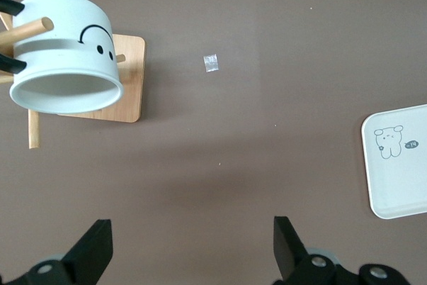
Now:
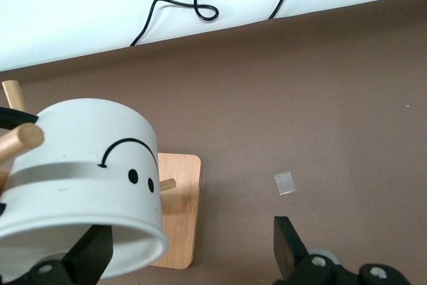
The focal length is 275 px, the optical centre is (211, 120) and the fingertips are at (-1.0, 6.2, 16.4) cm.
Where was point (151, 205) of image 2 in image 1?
[112, 67]
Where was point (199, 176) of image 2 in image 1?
[143, 54]
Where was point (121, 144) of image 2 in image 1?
[90, 28]
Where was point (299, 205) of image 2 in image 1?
[220, 80]
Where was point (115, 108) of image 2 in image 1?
[81, 1]
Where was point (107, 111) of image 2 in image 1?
[76, 4]
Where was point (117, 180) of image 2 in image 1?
[91, 51]
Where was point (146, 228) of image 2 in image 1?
[111, 79]
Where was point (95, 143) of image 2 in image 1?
[73, 27]
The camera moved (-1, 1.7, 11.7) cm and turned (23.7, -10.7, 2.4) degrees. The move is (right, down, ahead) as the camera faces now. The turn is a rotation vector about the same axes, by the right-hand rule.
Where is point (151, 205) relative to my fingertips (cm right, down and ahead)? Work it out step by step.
Same point in image 1: (112, 67)
Lens distortion: small
Without the rotation = (112, 67) rotated by (-23.7, 10.7, -2.4) degrees = (167, 186)
Parallax in y = 186 − 205 = -19 px
Pixels from centre = 186 − 120 = 66 px
Depth = (focal length × move down − pixels from centre × move ahead) ÷ parallax = (275 × 1.7 − 66 × 11.7) ÷ (-19) = (467.5 − 772.2) ÷ (-19) = -304.7 ÷ (-19) = 16.0 cm
Right of the camera = (x − centre x) × depth ÷ focal length = (151 − 211) × 16.0 ÷ 275 = -3.5 cm
Down from the camera = (y − centre y) × depth ÷ focal length = (205 − 120) × 16.0 ÷ 275 = 4.9 cm
From the fingertips = (right, down, depth) − fingertips = (-3.5, 4.9, 16.0) − (-1.0, 6.2, 16.4) = (-2.5, -1.3, -0.4) cm
If I closed now, would that point be between the fingertips? maybe
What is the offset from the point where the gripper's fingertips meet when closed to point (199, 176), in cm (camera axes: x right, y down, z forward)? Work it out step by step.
Same point in image 1: (143, 54)
Lens distortion: small
Without the rotation = (143, 54) rotated by (-23.7, 10.7, -2.4) degrees = (197, 172)
Parallax in y = 172 − 176 = -4 px, too small to triangulate
Depth ≈ 41.6 cm
Right of the camera = (x − centre x) × depth ÷ focal length = (199 − 211) × 41.6 ÷ 275 = -1.8 cm
Down from the camera = (y − centre y) × depth ÷ focal length = (176 − 120) × 41.6 ÷ 275 = 8.5 cm
From the fingertips = (right, down, depth) − fingertips = (-1.8, 8.5, 41.6) − (-1.0, 6.2, 16.4) = (-0.8, 2.3, 25.2) cm
If I closed now, would that point be between the fingertips? no
